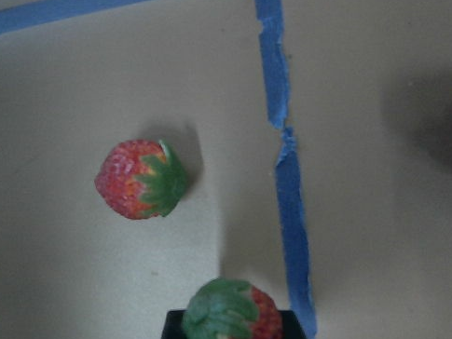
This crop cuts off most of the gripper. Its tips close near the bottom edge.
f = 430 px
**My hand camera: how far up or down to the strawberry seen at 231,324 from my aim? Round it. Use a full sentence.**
Viewed through the wrist-mounted camera, the strawberry seen at 231,324 is displaced vertically from the gripper's boresight by 2 cm up.

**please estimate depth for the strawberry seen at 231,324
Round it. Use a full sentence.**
The strawberry seen at 231,324 has a depth from the camera of 13 cm.

